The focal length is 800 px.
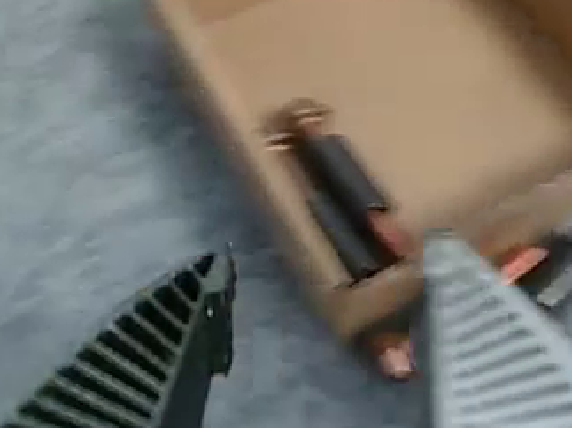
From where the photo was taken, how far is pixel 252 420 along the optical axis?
10.52 inches

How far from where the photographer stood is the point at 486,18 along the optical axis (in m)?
0.336

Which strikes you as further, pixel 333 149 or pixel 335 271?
pixel 333 149

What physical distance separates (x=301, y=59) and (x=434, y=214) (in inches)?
3.46

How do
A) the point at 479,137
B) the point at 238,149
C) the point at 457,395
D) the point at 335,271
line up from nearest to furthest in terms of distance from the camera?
the point at 457,395, the point at 335,271, the point at 238,149, the point at 479,137

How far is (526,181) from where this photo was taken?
0.300m

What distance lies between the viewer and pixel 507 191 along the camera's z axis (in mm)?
299

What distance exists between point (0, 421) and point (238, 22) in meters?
0.271

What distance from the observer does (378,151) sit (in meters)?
0.309

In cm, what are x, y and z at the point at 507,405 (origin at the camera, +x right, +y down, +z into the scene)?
(2.4, 2.1, 9.0)

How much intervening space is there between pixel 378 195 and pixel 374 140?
0.106 feet

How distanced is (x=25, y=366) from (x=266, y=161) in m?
0.110

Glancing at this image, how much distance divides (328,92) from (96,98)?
0.096 meters

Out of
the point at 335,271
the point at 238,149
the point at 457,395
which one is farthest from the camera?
the point at 238,149

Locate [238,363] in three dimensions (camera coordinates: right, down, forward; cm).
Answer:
(-1.6, 5.0, 27.6)

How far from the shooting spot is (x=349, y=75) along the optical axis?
326 millimetres

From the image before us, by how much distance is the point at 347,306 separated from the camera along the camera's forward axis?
25.0 cm

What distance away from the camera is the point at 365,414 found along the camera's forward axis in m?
0.267

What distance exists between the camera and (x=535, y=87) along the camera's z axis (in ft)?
1.047

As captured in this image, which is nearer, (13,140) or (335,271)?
(335,271)

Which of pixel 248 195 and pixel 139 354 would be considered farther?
pixel 248 195

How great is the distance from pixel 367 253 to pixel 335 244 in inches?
0.46

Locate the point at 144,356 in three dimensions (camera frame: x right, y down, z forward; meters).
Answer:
(-0.018, 0.018, 0.106)
